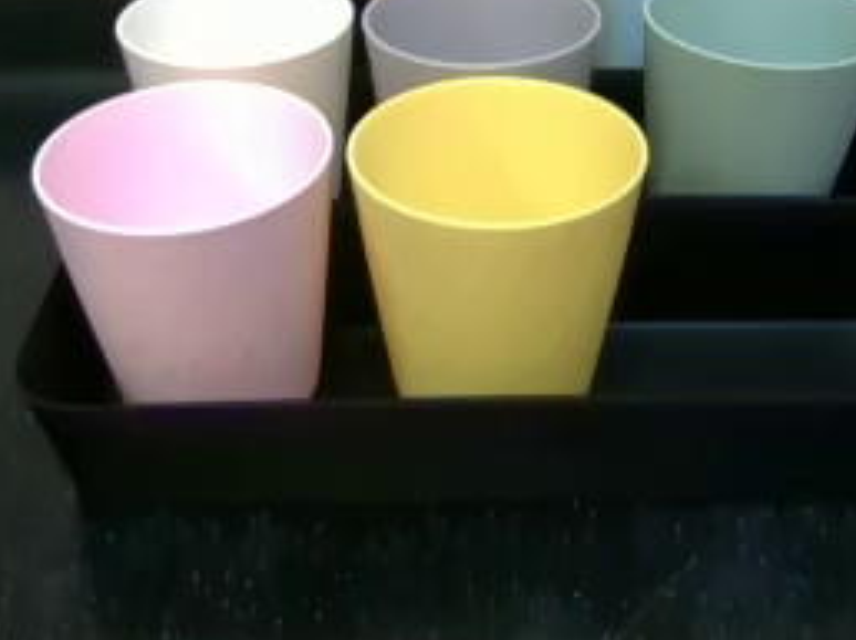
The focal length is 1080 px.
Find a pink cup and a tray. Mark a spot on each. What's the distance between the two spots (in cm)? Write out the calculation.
Pink cup: pixel (190, 237), depth: about 25.0 cm
Tray: pixel (814, 339), depth: about 34.4 cm
Offset across the image: about 18.3 cm
Depth offset = 34.4 - 25.0 = 9.4 cm
Total distance = sqrt(offset across the image^2 + depth offset^2) = sqrt(18.3^2 + 9.4^2) = 20.6 cm
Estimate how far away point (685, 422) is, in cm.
27.0
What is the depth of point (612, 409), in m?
0.267
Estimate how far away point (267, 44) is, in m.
0.371
